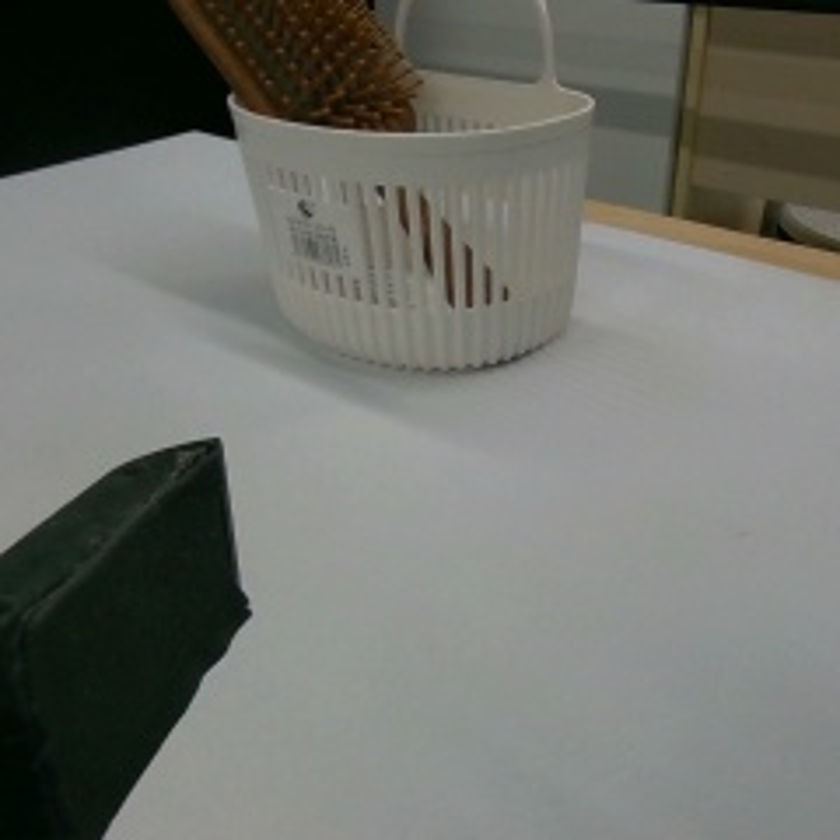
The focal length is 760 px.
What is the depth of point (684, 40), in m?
1.38
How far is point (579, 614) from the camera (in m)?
0.22
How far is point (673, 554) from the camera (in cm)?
23.8
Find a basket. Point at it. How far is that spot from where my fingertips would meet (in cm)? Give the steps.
Where the fingertips would meet: pixel (576, 463), depth ≈ 11.2 cm
Basket: pixel (418, 222), depth ≈ 28.8 cm
Forward = object depth - fingertip depth = 28.8 - 11.2 = 17.6 cm
Right of the fingertips ≈ -4.6 cm
Down from the fingertips ≈ -8.1 cm
Straight-line distance = √(forward² + right² + down²) = √(17.6² + (-4.6)² + (-8.1)²) = 19.9 cm
